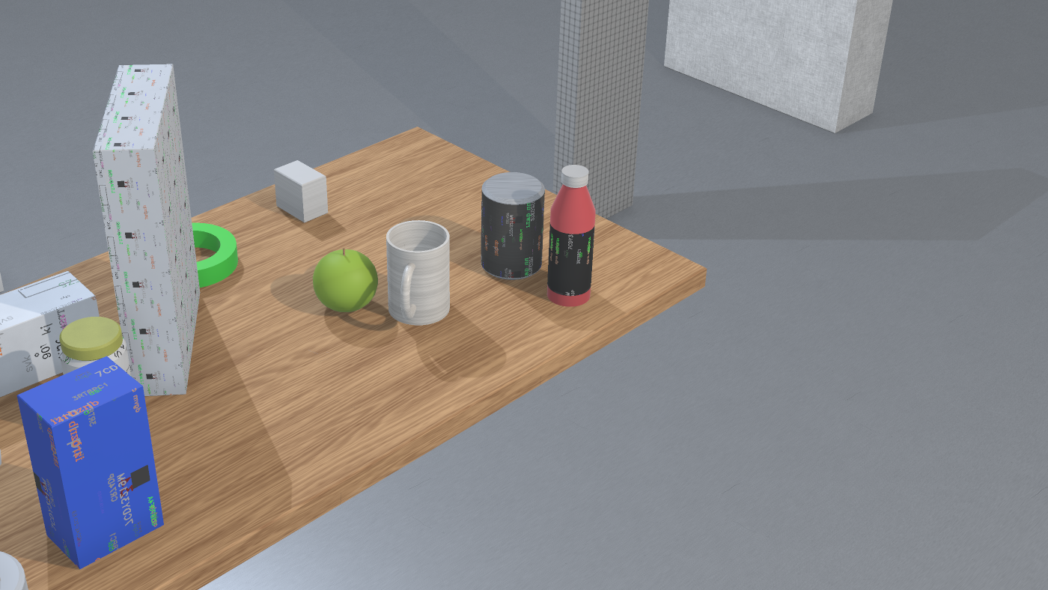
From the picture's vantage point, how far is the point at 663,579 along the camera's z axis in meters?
2.11

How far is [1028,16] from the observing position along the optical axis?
4.11 m

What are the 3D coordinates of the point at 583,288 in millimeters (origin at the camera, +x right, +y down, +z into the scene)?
(69, -7, 1609)

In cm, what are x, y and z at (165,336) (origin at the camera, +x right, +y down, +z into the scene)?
(-36.4, 4.2, 141.4)

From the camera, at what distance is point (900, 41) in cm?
391.5

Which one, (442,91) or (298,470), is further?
(442,91)

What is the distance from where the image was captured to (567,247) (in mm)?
1573

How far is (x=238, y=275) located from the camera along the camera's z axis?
65.06 inches

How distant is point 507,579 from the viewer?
2105 mm

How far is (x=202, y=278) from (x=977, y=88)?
262.1 centimetres

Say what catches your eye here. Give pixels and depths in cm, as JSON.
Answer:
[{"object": "box", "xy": [149, 225], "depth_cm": 134.4}, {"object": "block", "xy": [301, 191], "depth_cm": 173.6}]

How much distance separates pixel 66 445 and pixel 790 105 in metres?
2.60

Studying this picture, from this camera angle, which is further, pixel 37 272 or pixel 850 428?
pixel 37 272

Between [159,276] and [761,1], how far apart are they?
2.35 metres

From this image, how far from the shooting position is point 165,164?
1.38 m

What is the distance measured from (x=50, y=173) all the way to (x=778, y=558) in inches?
74.11

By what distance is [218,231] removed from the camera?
169.0cm

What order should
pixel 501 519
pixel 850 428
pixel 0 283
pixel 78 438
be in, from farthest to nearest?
pixel 0 283 → pixel 850 428 → pixel 501 519 → pixel 78 438
